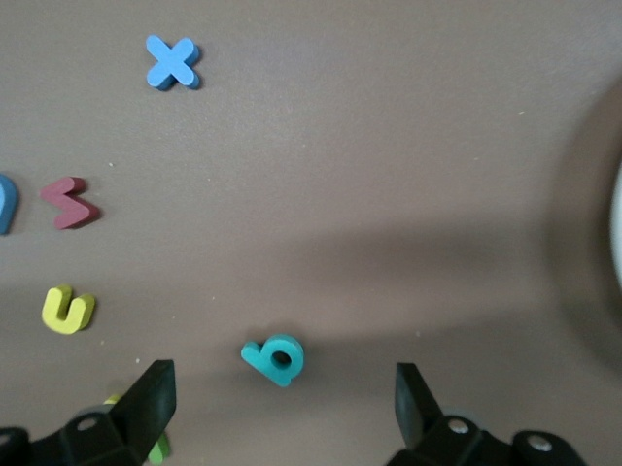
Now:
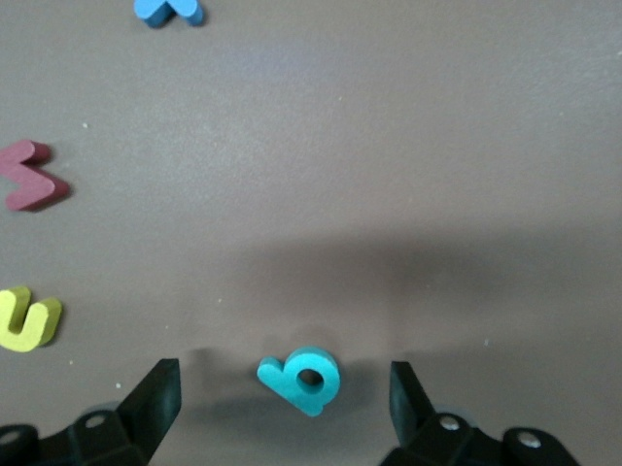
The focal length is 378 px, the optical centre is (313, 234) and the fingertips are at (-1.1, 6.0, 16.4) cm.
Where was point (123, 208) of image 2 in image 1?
[140, 226]
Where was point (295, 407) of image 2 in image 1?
[270, 379]
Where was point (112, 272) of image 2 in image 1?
[132, 275]
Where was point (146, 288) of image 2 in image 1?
[158, 288]
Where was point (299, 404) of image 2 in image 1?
[273, 377]
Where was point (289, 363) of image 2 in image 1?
[265, 346]
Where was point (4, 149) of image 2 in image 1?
[52, 184]
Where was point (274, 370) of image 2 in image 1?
[254, 352]
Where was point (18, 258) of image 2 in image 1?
[62, 264]
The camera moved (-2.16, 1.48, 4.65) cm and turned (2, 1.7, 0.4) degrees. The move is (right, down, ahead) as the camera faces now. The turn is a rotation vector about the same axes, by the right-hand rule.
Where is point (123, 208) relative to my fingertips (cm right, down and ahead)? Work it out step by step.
In image 1: (140, 226)
Lens distortion: small
With the camera's turn undone = (140, 226) rotated by (-2, -1.7, -0.4) degrees = (126, 240)
Shift in y = 240 - 208 = 32 px
Pixels from centre = 240 - 234 = 6 px
Depth = (focal length × move down - pixels from centre × move ahead) / shift = (378 × 1.48 - 6 × 4.65) / 32 = (559.44 - 27.9) / 32 = 531.54 / 32 = 16.6 cm
Right of the camera = (x - centre x) × depth / focal length = (123 - 313) × 16.6 / 378 = -8.3 cm
Down from the camera = (y - centre y) × depth / focal length = (208 - 234) × 16.6 / 378 = -1.1 cm
Offset = (right, down, depth) - fingertips = (-8.3, -1.1, 16.6) - (-1.1, 6.0, 16.4) = (-7.2, -7.1, 0.2) cm
Between the fingers? no
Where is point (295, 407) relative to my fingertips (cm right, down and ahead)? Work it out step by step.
In image 1: (270, 379)
Lens distortion: small
With the camera's turn undone = (270, 379) rotated by (-2, -1.7, -0.4) degrees = (259, 395)
Shift in x = 259 - 295 = -36 px
Pixels from centre = 259 - 313 = -54 px
Depth = (focal length × move right - pixels from centre × move ahead) / shift = (378 × (-2.16) - (-54) × 4.65) / (-36) = (-816.48 - (-251.1)) / (-36) = -565.38 / (-36) = 15.7 cm
Right of the camera = (x - centre x) × depth / focal length = (295 - 313) × 15.7 / 378 = -0.7 cm
Down from the camera = (y - centre y) × depth / focal length = (407 - 234) × 15.7 / 378 = 7.2 cm
Offset = (right, down, depth) - fingertips = (-0.7, 7.2, 15.7) - (-1.1, 6.0, 16.4) = (0.4, 1.2, -0.7) cm
Between the fingers? maybe
